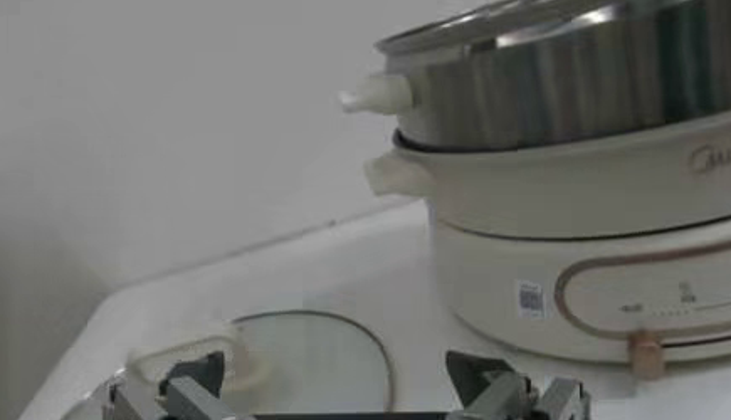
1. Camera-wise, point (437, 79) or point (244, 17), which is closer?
point (437, 79)
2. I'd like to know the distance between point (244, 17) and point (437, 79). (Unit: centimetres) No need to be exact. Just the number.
41
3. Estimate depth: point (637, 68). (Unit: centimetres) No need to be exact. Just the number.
27
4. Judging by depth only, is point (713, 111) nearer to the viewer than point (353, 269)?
Yes
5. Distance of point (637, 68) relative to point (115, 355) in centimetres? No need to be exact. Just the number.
50
